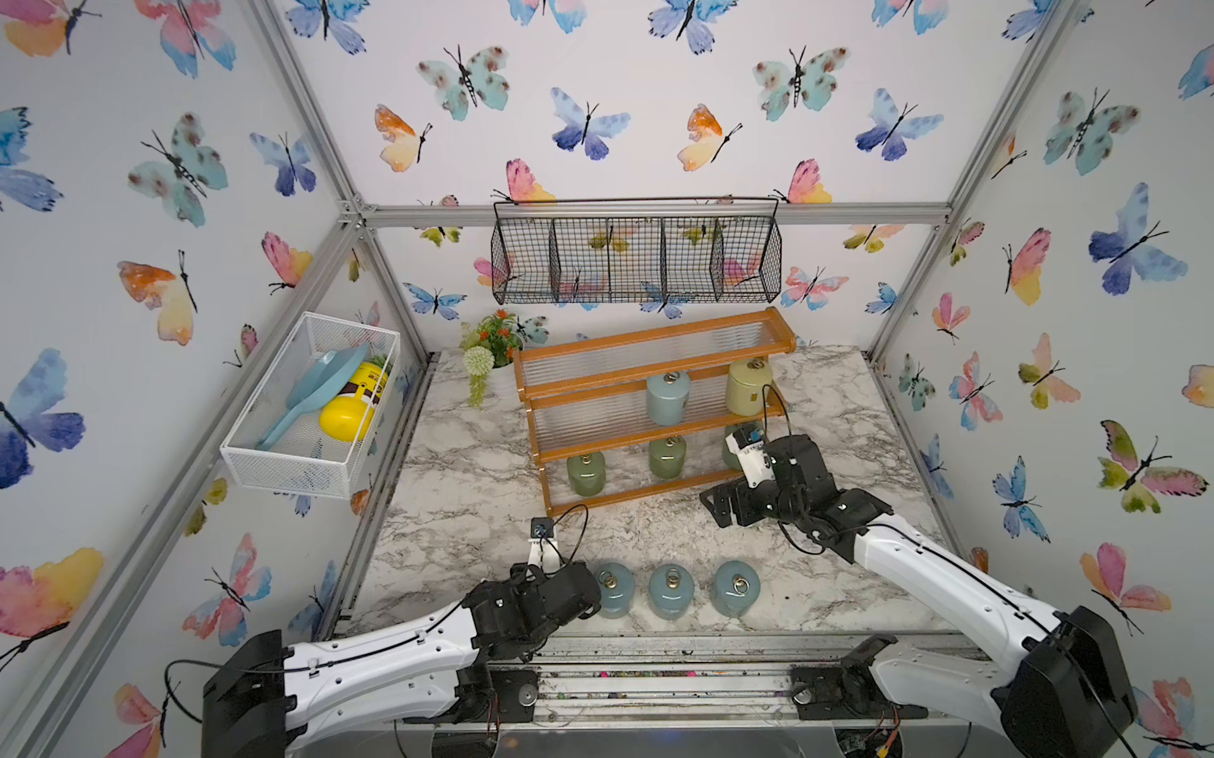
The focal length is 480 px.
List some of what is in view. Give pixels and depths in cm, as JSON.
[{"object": "yellow bottle", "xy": [348, 417], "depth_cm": 71.0}, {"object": "artificial flower plant", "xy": [491, 341], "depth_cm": 105.3}]
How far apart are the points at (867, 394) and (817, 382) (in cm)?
11.8
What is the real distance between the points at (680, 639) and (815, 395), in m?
0.650
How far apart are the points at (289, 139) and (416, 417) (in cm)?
58.5
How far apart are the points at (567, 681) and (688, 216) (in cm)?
86.4
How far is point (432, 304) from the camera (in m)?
1.149
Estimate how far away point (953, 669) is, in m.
0.546
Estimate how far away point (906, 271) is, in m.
1.069
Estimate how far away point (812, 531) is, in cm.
59.9
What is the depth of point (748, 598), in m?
0.784
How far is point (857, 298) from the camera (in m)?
1.146
